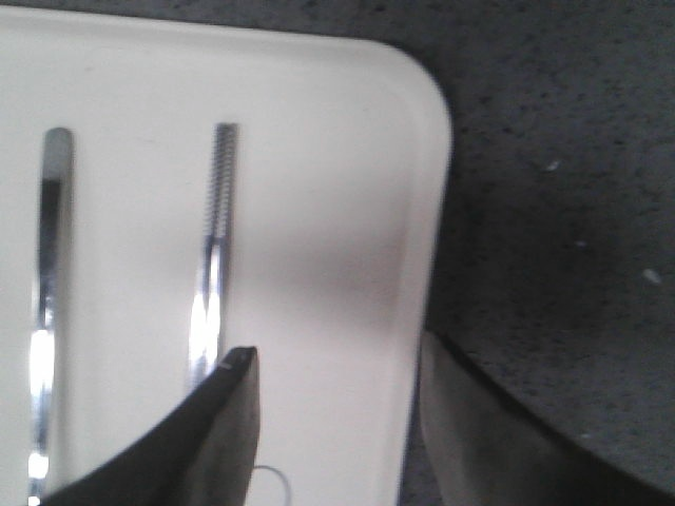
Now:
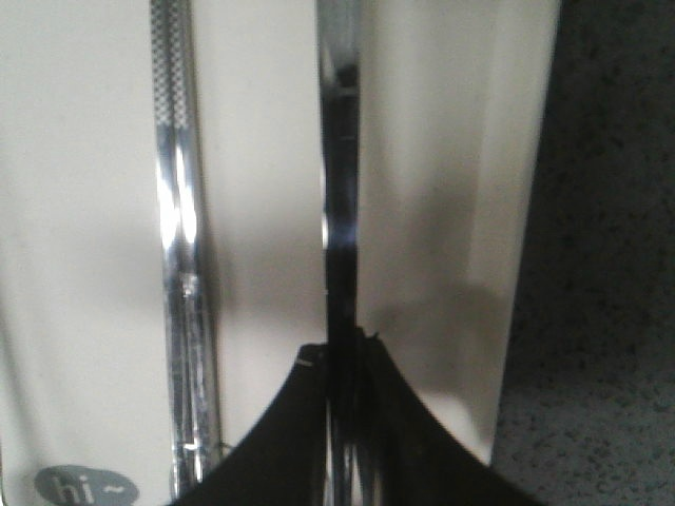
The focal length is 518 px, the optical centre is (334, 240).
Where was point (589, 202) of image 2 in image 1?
[468, 294]
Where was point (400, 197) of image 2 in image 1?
[352, 286]
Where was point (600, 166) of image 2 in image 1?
[473, 271]
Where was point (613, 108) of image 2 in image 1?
[478, 238]
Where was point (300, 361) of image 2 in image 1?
on the gripper
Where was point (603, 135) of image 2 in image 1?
[474, 253]
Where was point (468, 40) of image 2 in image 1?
[394, 195]
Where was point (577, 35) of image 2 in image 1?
[456, 196]
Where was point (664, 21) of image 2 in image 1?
[504, 191]
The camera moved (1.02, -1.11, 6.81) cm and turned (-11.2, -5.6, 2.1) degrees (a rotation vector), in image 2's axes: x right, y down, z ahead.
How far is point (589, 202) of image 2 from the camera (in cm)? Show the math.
Match in image 1: (468, 294)
Lens distortion: small
Without the rotation = (468, 294) rotated by (11.2, 5.6, -2.1) degrees = (524, 186)
Disparity in x = 524 - 589 = -65 px
Pixels from centre = 524 - 334 = 190 px
Depth = (focal length × move right - pixels from centre × move ahead) / disparity = (518 × 1.02 - 190 × 6.81) / (-65) = (528.36 - 1293.9) / (-65) = -765.54 / (-65) = 11.8 cm
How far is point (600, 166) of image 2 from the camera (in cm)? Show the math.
Match in image 1: (473, 271)
Lens distortion: small
Without the rotation = (473, 271) rotated by (11.2, 5.6, -2.1) degrees = (530, 162)
Disparity in x = 530 - 600 = -70 px
Pixels from centre = 530 - 334 = 196 px
Depth = (focal length × move right - pixels from centre × move ahead) / disparity = (518 × 1.02 - 196 × 6.81) / (-70) = (528.36 - 1334.76) / (-70) = -806.4 / (-70) = 11.5 cm
